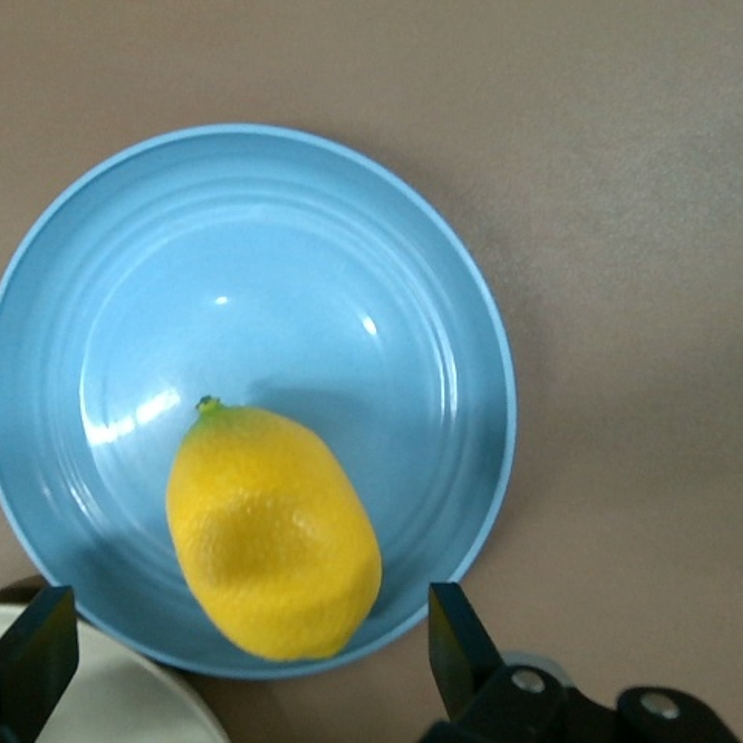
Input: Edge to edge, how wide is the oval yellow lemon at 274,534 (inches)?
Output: Close to 2.4in.
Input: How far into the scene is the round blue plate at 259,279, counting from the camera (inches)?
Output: Estimated at 8.9in.
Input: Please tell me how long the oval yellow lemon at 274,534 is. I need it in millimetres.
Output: It measures roughly 92mm.
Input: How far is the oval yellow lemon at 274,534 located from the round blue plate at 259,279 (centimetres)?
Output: 9.8cm
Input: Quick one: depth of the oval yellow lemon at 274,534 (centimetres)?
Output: Depth: 17.2cm.
